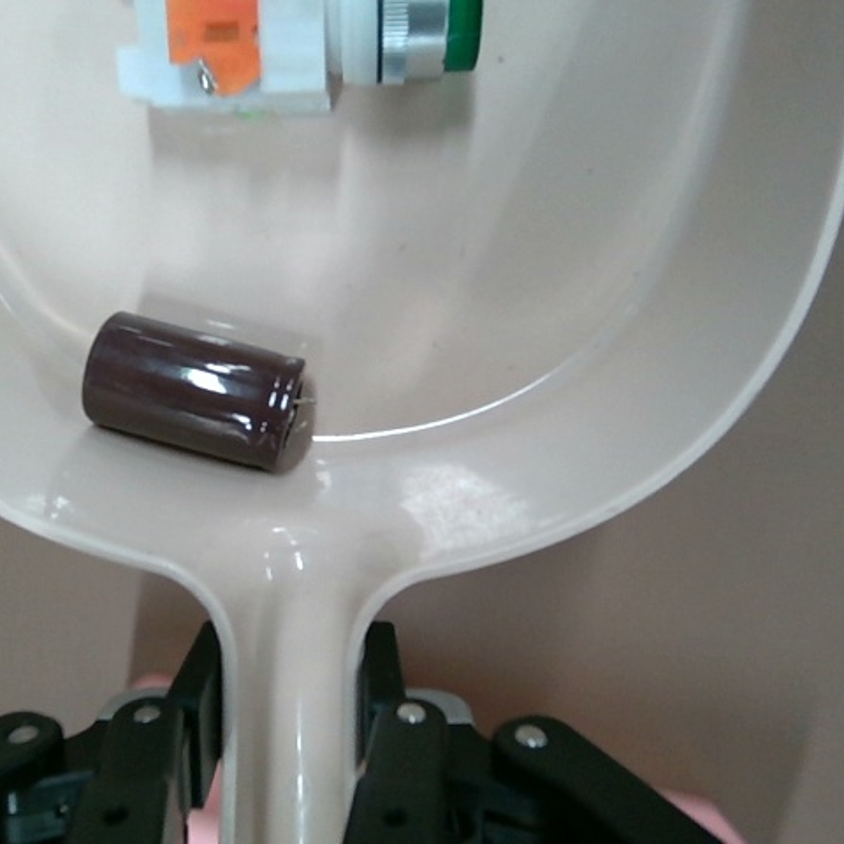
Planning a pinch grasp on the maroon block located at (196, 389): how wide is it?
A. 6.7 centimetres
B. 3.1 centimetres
B

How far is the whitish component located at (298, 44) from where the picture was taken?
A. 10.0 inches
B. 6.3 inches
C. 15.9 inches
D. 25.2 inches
B

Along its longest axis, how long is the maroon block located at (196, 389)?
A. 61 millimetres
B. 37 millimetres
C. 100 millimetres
A

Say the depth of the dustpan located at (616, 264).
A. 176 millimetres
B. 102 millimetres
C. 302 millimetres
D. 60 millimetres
A

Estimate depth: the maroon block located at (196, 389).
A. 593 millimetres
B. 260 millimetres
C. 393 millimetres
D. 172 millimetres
D

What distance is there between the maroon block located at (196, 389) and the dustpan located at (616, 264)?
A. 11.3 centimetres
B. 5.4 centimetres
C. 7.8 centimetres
A

